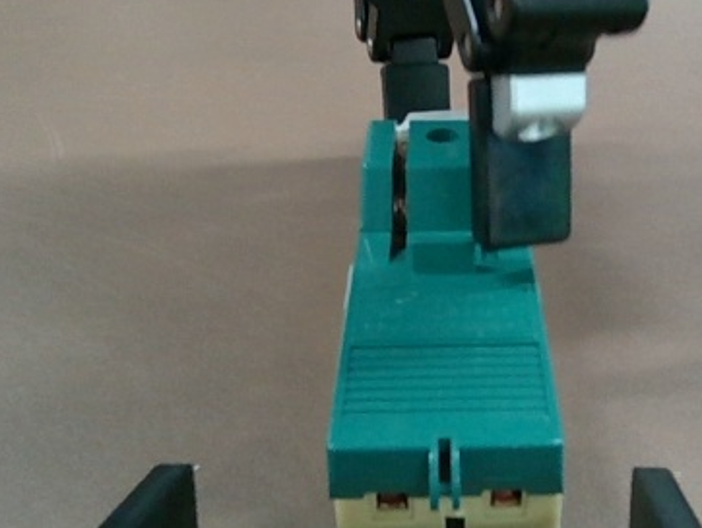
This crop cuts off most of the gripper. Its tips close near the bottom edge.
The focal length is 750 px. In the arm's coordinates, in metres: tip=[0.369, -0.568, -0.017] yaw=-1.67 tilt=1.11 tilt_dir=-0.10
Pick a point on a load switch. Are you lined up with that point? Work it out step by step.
Load switch: at (446, 396)
Spot straight below the gripper: (414, 514)
Offset right in the picture ≈ 0.008 m
Offset up in the picture ≈ -0.002 m
Picture right, in the arm's axes = (cos(yaw), sin(yaw)) = (cos(-1.67), sin(-1.67)) = (-0.099, -0.995)
Picture up, in the arm's axes = (-sin(yaw), cos(yaw)) = (0.995, -0.099)
Move = offset right × picture right + offset up × picture up = 0.008 × (-0.099, -0.995) + (-0.002) × (0.995, -0.099) = (-0.003, -0.008) m
Goal = tip + move = (0.369, -0.568) + (-0.003, -0.008) = (0.366, -0.576) m
Length of the move = √((-0.003)² + (-0.008)²) = 0.009 m
Lined up (within 0.02 m)? 0.009 < 0.02, so yes
